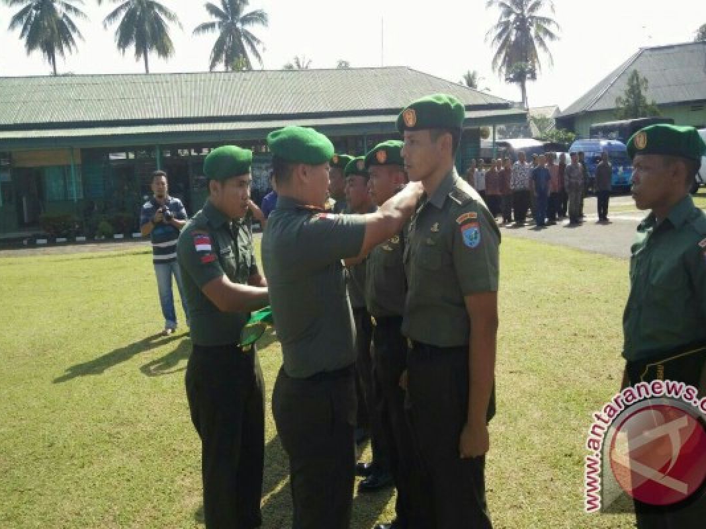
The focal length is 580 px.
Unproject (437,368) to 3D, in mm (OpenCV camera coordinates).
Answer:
(364, 448, 2520)

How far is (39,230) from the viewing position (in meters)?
23.2

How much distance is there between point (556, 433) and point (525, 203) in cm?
1471

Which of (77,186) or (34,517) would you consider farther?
(77,186)

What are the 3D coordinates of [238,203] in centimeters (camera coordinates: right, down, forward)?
(-65, -34, 329)

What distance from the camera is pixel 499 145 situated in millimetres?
33402

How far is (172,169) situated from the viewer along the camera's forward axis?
79.4ft

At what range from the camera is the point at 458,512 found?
248 cm

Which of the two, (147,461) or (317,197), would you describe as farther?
(147,461)

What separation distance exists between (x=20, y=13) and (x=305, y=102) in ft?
102

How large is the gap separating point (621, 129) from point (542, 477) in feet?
104

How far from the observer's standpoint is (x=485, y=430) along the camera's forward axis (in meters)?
2.43

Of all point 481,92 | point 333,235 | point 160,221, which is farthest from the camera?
point 481,92

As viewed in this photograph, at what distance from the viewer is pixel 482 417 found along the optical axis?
242 cm

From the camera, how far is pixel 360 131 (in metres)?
22.9

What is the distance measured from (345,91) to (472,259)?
26.3 metres

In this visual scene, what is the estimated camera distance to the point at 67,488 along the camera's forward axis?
3960 millimetres

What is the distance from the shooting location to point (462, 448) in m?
2.47

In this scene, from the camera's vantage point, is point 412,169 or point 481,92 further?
point 481,92

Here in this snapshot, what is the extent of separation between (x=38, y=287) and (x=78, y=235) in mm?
10983

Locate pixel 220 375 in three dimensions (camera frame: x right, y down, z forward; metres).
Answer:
(-0.72, 0.60, 3.15)

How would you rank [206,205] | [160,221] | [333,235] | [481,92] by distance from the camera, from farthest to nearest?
[481,92], [160,221], [206,205], [333,235]

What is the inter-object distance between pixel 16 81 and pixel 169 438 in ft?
91.5
